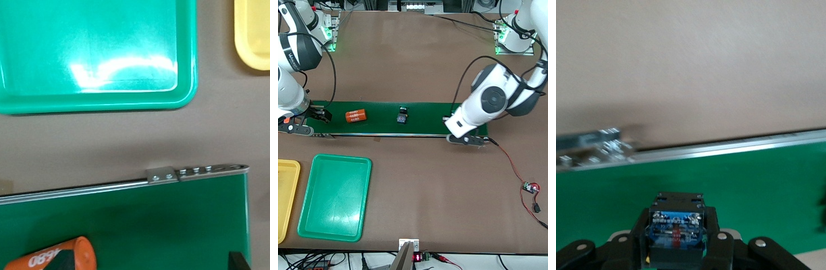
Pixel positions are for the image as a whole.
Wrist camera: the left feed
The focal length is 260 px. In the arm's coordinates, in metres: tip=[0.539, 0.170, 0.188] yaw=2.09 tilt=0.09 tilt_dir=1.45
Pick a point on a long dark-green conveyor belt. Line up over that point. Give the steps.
Long dark-green conveyor belt: at (156, 215)
Where the gripper would land: (152, 199)
Gap right in the picture ~ 0.005 m
Gap up in the picture ~ -0.020 m
Picture right, in the arm's axes = (cos(yaw), sin(yaw)) = (cos(2.09), sin(2.09)) = (-0.496, 0.868)
Picture up, in the arm's axes = (-sin(yaw), cos(yaw)) = (-0.868, -0.496)
Move = gap right * picture right + gap up * picture up = 0.005 * (-0.496, 0.868) + (-0.020) * (-0.868, -0.496) = (0.015, 0.014) m
New position = tip + move = (0.539, 0.170) + (0.015, 0.014) = (0.554, 0.184) m
Distance to move = sqrt(0.015**2 + 0.014**2) = 0.021 m
Lined up to begin with (within 0.02 m)? 0.021 >= 0.02, so no
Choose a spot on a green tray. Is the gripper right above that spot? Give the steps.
Green tray: at (81, 40)
Where the gripper would land: (152, 199)
Gap right in the picture ~ -0.081 m
Gap up in the picture ~ 0.181 m
Picture right, in the arm's axes = (cos(yaw), sin(yaw)) = (cos(2.09), sin(2.09)) = (-0.496, 0.868)
Picture up, in the arm's axes = (-sin(yaw), cos(yaw)) = (-0.868, -0.496)
Move = gap right * picture right + gap up * picture up = -0.081 * (-0.496, 0.868) + 0.181 * (-0.868, -0.496) = (-0.117, -0.160) m
New position = tip + move = (0.539, 0.170) + (-0.117, -0.160) = (0.422, 0.010) m
Distance to move = sqrt((-0.117)**2 + (-0.160)**2) = 0.198 m
Lined up (within 0.02 m)? 0.198 >= 0.02, so no
